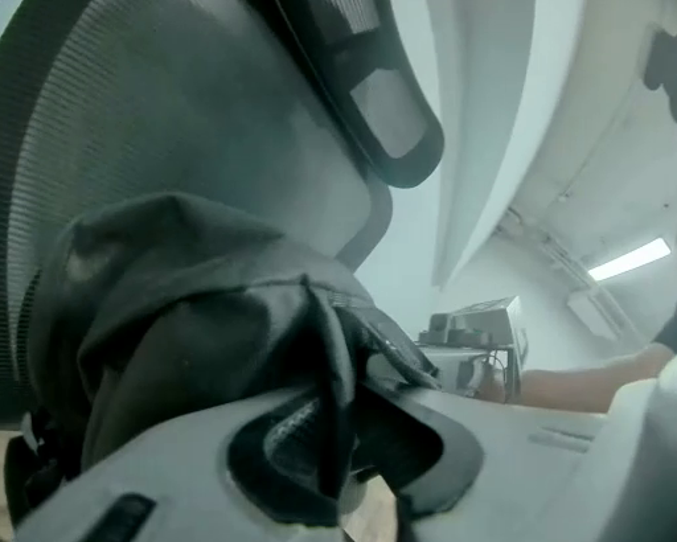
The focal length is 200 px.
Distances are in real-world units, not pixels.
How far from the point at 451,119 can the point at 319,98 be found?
1.737ft

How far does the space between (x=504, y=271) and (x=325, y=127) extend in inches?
167.21

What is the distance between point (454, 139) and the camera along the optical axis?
562 mm

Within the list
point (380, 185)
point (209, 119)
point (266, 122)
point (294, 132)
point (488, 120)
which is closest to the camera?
point (209, 119)

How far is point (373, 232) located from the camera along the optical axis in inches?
15.87

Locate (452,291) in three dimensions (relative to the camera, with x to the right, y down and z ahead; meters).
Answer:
(2.153, 0.368, 3.442)

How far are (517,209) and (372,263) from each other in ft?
10.797

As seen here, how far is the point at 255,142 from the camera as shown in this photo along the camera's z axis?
17.5 cm

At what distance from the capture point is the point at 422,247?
42.85 inches

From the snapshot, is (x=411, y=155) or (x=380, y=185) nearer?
(x=411, y=155)

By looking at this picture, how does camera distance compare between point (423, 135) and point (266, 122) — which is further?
point (423, 135)

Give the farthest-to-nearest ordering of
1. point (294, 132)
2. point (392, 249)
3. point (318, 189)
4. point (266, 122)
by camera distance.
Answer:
point (392, 249), point (318, 189), point (294, 132), point (266, 122)

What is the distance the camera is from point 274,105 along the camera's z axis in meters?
0.165

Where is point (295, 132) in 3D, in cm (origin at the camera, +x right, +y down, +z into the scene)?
(-4.8, -15.6, 19.9)

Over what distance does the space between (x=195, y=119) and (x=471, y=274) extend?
417.5 centimetres

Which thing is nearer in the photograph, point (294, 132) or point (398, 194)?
point (294, 132)

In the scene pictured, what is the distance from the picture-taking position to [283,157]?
0.679 feet

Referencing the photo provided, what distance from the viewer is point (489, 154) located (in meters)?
0.568

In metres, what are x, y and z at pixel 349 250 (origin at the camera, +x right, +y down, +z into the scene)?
(0.022, -0.040, 0.389)

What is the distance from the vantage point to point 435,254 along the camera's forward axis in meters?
1.504

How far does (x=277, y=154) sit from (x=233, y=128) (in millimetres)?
55

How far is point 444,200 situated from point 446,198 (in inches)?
0.71

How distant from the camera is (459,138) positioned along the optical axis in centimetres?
58.0
